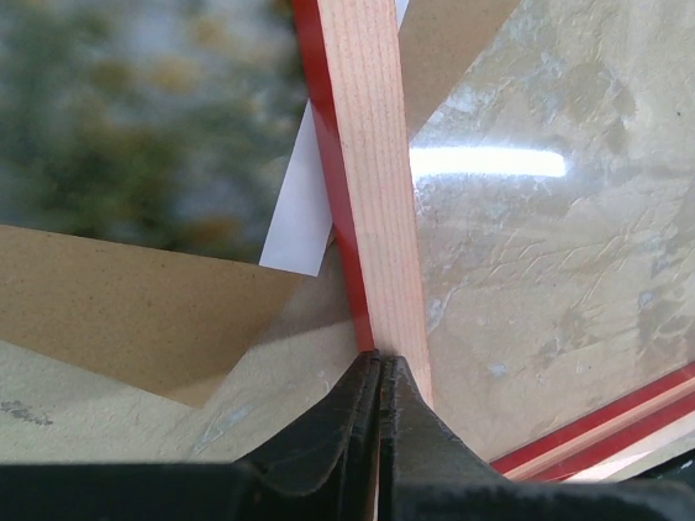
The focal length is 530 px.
Looking at this photo, what's the depth of pixel (356, 175)? Roughly is fine. 13 centimetres
what is distance of pixel (598, 275) to the camera
Roughly is fine. 20 centimetres
What's the distance from my viewpoint to pixel (20, 47)? Roughly is fine. 11 centimetres
For this image, determine the depth of pixel (494, 420). Roughly is fine. 21 centimetres
camera to pixel (604, 289) distance pls
Roughly is fine. 20 centimetres
Could you estimate how far pixel (296, 332) is from the camera? Roughly is fine. 16 centimetres
Please report the distance between the lens and pixel (277, 73). Roughly is fine. 12 centimetres
